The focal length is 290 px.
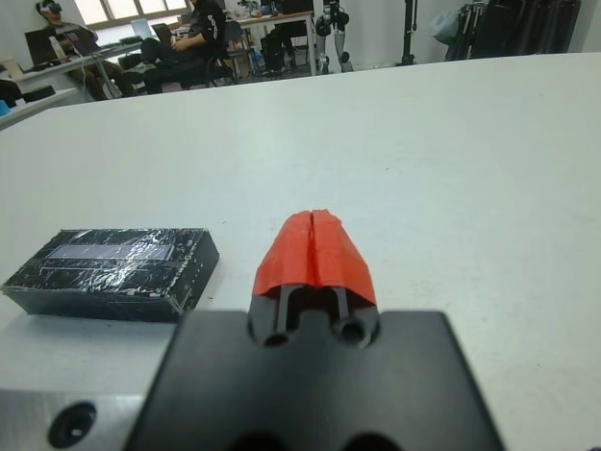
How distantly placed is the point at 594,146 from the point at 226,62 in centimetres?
307.4

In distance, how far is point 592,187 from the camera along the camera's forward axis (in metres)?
0.20

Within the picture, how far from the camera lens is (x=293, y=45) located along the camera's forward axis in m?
3.34

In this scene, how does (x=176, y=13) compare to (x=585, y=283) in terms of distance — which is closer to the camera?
(x=585, y=283)

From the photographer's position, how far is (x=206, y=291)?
17.4 cm

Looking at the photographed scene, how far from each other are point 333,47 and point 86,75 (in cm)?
216.4

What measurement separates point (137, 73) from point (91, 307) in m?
2.85

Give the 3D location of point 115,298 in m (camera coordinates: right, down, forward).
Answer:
(-0.098, 0.039, 0.153)

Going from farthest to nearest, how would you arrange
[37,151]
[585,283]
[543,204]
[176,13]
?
[176,13] → [37,151] → [543,204] → [585,283]

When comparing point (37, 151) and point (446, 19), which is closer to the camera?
point (37, 151)

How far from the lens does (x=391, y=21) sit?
273.5cm

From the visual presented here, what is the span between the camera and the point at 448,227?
0.19 meters

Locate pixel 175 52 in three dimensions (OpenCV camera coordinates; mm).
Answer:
(-1012, -1400, 2449)

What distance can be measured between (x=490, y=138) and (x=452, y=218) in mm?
146

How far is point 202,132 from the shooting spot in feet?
1.38

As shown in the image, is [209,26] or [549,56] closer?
[549,56]

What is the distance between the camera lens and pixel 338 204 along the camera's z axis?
0.750 ft

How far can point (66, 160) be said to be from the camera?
0.41 meters

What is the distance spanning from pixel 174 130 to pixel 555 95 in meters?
0.52

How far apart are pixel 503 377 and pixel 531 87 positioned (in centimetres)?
44.5

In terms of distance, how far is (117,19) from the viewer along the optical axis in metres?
3.41

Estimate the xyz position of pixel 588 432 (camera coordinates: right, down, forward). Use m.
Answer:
(0.103, 0.073, 0.090)

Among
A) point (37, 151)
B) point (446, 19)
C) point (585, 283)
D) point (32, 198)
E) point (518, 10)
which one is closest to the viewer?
point (585, 283)
